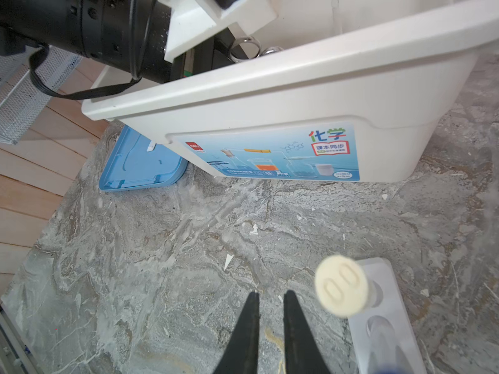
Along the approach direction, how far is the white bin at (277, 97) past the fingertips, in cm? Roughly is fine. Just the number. 8
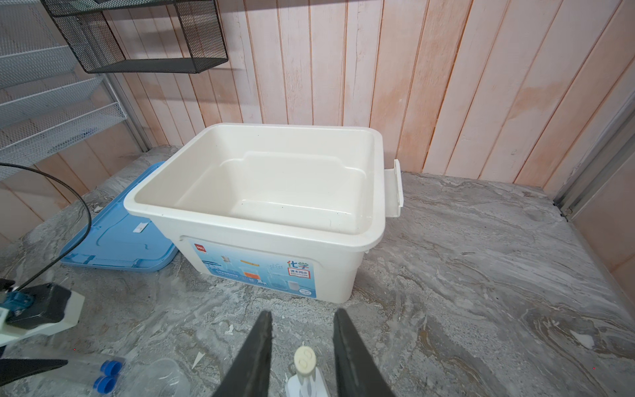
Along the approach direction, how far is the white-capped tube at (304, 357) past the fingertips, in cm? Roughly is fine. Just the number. 3
